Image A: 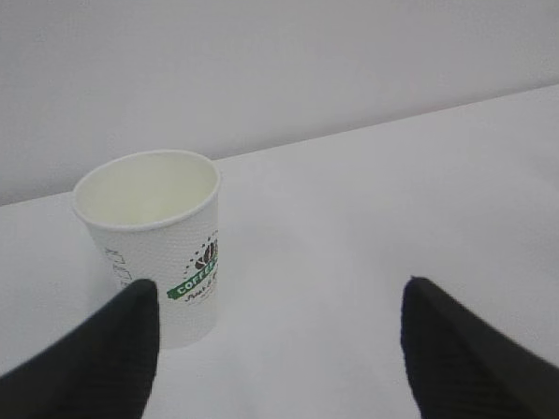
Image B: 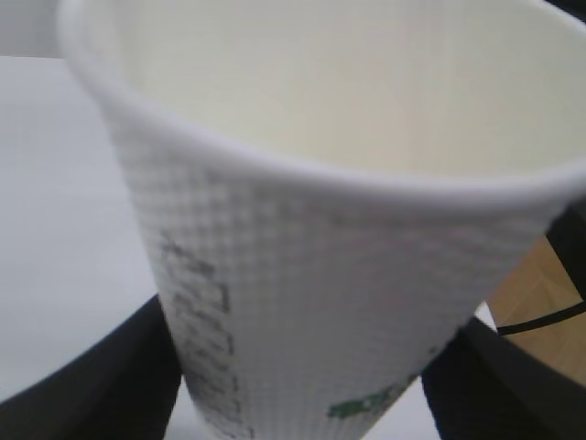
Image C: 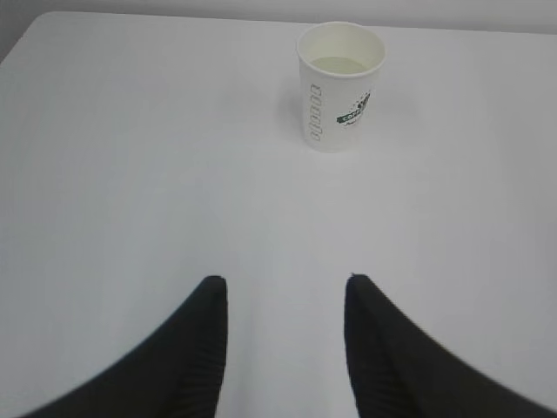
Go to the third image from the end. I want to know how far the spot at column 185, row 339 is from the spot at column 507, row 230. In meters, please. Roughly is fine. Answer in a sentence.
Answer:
The real-world distance between the spot at column 185, row 339 and the spot at column 507, row 230 is approximately 0.29 m.
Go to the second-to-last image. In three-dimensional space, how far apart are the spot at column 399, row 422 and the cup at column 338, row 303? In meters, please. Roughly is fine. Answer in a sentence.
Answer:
The real-world distance between the spot at column 399, row 422 and the cup at column 338, row 303 is approximately 0.19 m.
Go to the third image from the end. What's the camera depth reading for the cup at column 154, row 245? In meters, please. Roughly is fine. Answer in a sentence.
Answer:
The camera depth at the cup at column 154, row 245 is 0.25 m.
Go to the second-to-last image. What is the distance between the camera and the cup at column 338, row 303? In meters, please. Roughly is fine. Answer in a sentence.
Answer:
The cup at column 338, row 303 sits 0.07 m from the camera.
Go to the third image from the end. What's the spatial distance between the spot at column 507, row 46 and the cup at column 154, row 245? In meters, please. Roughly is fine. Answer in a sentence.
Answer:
Measured in 3D, the distance from the spot at column 507, row 46 to the cup at column 154, row 245 is 0.60 m.
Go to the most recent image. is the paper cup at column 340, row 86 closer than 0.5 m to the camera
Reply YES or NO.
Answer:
YES
